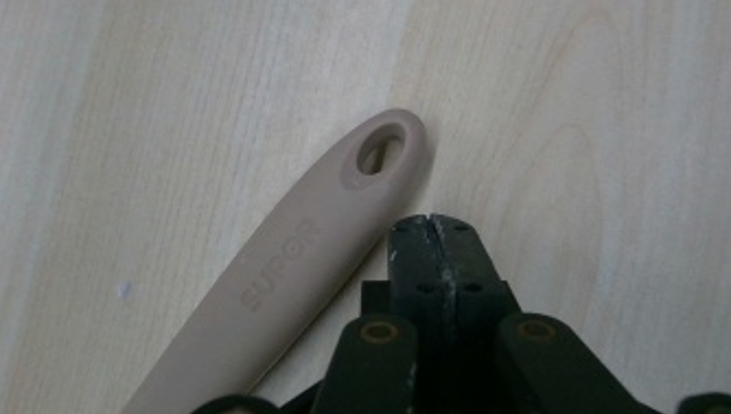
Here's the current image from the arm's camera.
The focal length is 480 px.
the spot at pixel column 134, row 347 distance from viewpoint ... 13 centimeters
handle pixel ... column 298, row 277
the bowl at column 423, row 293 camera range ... not in this picture
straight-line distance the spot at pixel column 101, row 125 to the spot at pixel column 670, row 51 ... 15 centimeters
